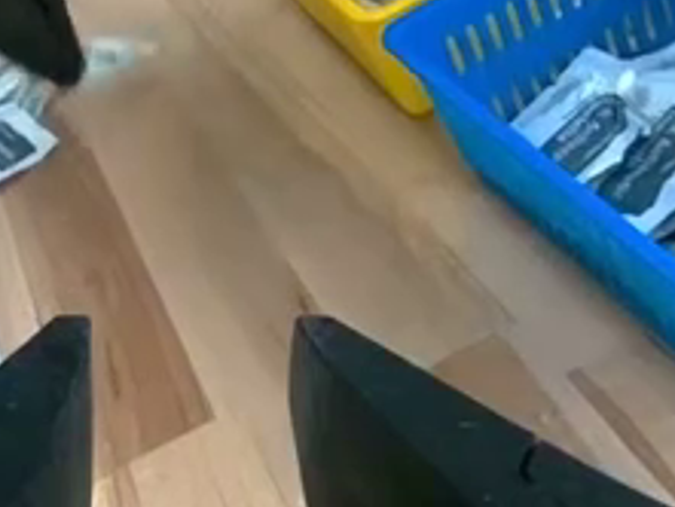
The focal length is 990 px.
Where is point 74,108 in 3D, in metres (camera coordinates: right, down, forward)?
(-0.118, -0.065, 0.430)

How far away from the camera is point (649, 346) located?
282 millimetres

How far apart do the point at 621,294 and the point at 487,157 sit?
0.052m

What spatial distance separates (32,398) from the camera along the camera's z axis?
80mm

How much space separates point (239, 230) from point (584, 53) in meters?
0.125

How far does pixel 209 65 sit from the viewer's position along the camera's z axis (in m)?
0.427

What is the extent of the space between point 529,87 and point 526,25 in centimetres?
2.0

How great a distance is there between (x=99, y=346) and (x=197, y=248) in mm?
49

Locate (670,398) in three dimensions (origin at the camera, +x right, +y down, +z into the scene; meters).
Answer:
(0.079, 0.035, 0.270)

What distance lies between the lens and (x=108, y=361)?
32.3 centimetres

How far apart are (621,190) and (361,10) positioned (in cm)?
9.5

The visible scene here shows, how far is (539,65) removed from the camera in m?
0.335

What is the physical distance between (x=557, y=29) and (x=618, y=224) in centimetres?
11.4

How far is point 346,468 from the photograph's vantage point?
90mm

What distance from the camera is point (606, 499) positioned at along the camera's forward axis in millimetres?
71

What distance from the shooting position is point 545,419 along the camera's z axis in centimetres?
27.4

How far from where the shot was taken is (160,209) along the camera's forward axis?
370 millimetres

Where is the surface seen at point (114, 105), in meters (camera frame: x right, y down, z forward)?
(-0.098, -0.065, 0.424)
